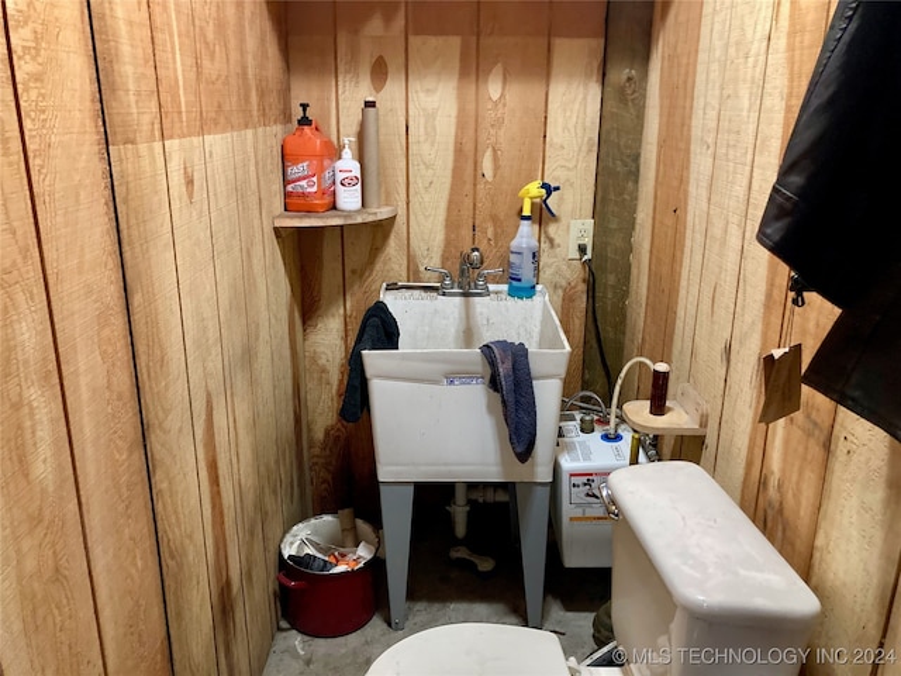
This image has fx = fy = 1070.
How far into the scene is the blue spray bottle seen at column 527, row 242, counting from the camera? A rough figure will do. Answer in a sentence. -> Relative to the camera, the blue spray bottle seen at column 527, row 242 sits at a depth of 2.77 meters.
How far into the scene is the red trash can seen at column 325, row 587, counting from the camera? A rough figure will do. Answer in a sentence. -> Relative to the camera, the red trash can seen at column 325, row 587 sits at a depth of 2.60 meters.
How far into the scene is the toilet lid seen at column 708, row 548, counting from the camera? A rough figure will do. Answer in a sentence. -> Relative to the camera, the toilet lid seen at column 708, row 548 sits at a depth of 1.85 meters.
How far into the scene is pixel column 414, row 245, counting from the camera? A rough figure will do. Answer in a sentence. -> Relative to the camera, pixel column 414, row 245 sits at a depth of 2.85 meters.
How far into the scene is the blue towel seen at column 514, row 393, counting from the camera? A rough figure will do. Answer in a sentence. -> Relative to the camera, the blue towel seen at column 514, row 393 sits at a depth of 2.38 meters.
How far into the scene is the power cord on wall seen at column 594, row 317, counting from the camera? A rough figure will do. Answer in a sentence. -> Relative to the camera, the power cord on wall seen at column 594, row 317 sits at a depth of 2.92 meters.
